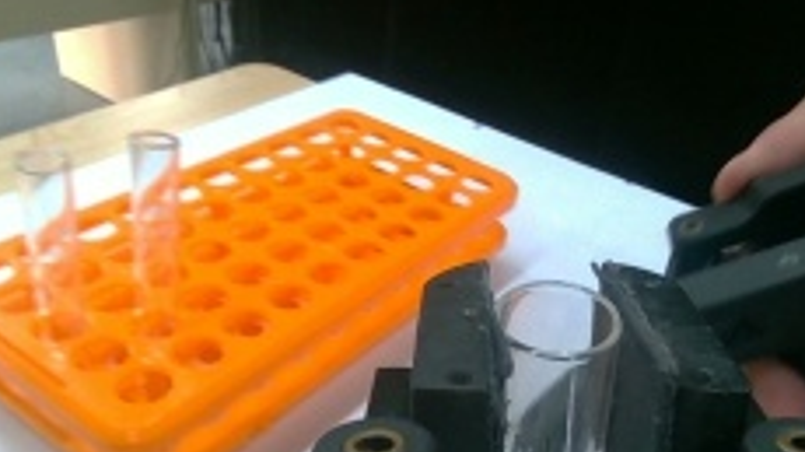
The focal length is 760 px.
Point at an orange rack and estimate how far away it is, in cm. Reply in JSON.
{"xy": [337, 208], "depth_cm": 35.2}
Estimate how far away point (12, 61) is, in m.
2.167
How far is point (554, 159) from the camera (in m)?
0.532
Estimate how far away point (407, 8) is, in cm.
132.6
